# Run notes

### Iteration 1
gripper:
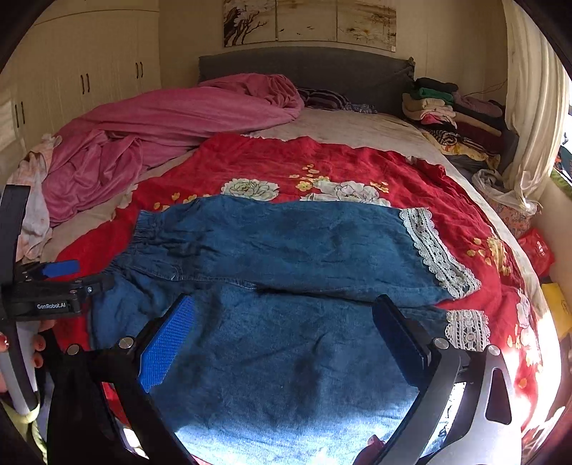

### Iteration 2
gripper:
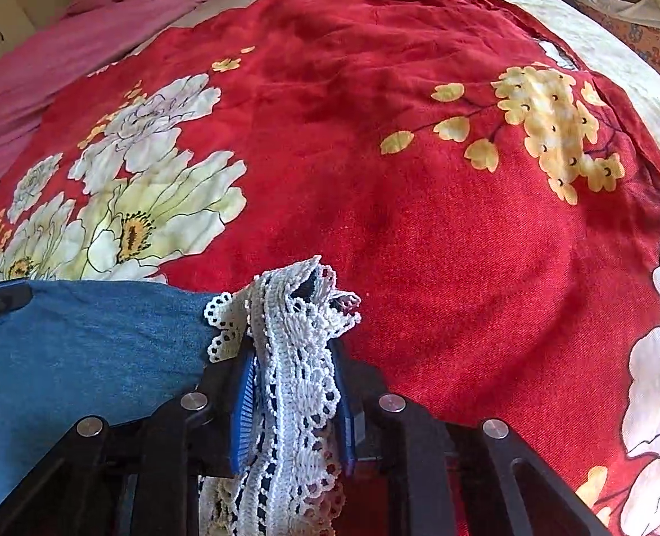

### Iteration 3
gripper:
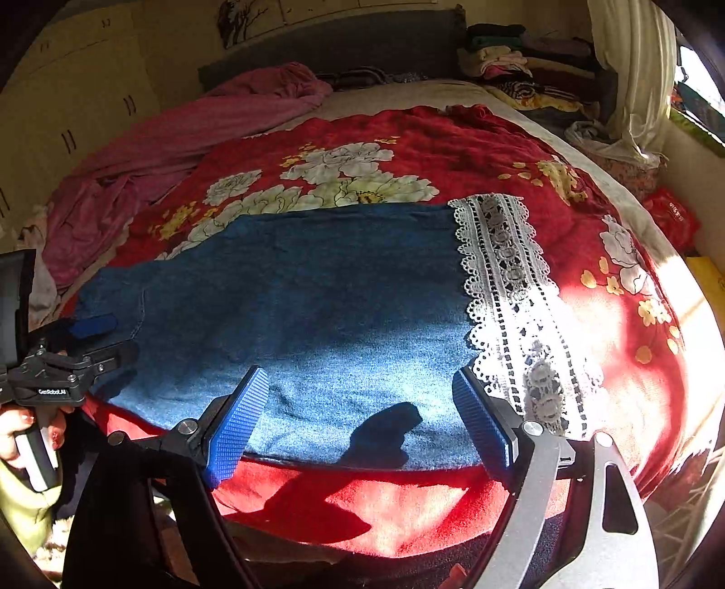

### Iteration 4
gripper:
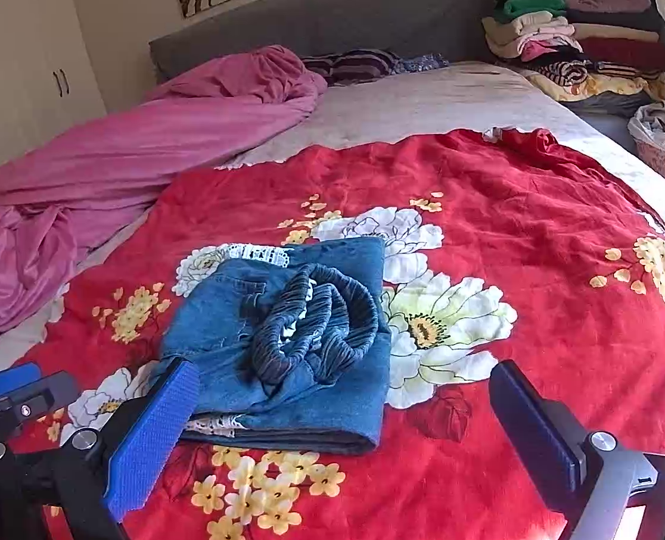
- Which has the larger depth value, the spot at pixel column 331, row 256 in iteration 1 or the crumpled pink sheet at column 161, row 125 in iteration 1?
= crumpled pink sheet at column 161, row 125 in iteration 1
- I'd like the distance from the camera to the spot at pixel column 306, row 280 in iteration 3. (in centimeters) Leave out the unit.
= 20.4
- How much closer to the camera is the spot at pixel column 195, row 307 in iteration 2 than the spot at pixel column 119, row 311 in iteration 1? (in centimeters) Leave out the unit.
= 5.5
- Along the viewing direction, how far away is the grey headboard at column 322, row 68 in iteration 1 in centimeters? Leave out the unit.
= 159.5
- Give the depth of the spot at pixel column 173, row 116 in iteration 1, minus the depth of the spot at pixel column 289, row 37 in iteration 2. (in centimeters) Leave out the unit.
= 32.5
